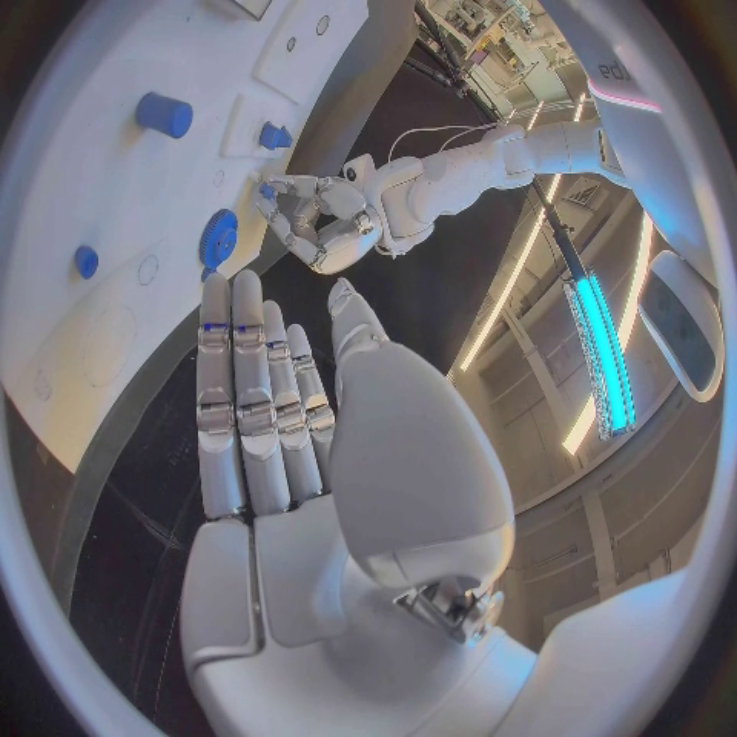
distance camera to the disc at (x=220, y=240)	0.2 m.
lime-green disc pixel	Not found.
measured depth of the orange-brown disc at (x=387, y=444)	Not in view.
